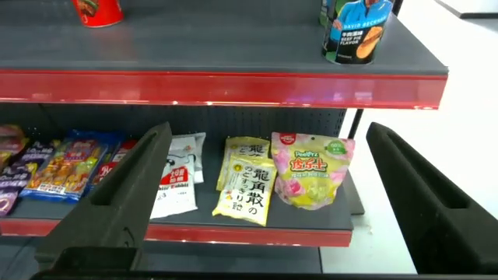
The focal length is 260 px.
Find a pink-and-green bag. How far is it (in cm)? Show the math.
Pixel: (311, 172)
Edges: (277, 169), (345, 175)
Size in the image = √((345 − 277)² + (175 − 169)²) = 68 px
True size ≈ 15.2 cm
Distance from the camera = focal length × true size ÷ size in the image = 260 × 15.2 ÷ 68 = 58.1 cm
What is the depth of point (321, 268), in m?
0.964
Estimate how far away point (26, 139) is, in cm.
82.3
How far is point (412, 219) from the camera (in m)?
0.091
